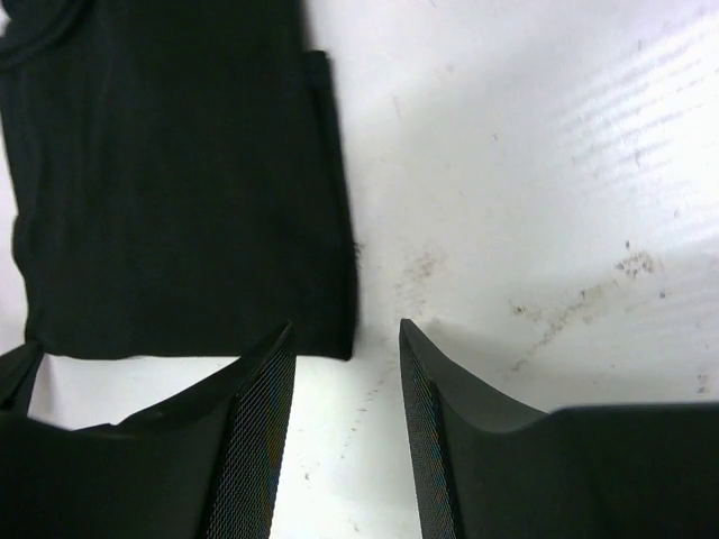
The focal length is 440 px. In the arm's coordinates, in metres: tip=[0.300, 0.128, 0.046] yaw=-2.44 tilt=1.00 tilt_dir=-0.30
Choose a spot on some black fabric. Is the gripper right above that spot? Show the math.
Black fabric: at (171, 126)
Going straight down, the gripper lands at: (397, 317)
Gap right in the image ≈ -0.145 m
Gap up in the image ≈ 0.095 m
Image right, in the arm's axes = (cos(yaw), sin(yaw)) = (cos(-2.44), sin(-2.44)) = (-0.764, -0.645)
Image up, in the arm's axes = (-sin(yaw), cos(yaw)) = (0.645, -0.764)
Move = gap right * image right + gap up * image up = -0.145 * (-0.764, -0.645) + 0.095 * (0.645, -0.764) = (0.172, 0.021) m
Goal = tip + move = (0.300, 0.128) + (0.172, 0.021) = (0.472, 0.149) m
Length of the move = sqrt(0.172^2 + 0.021^2) = 0.173 m
Lined up (within 0.02 m)? 0.173 >= 0.02, so no
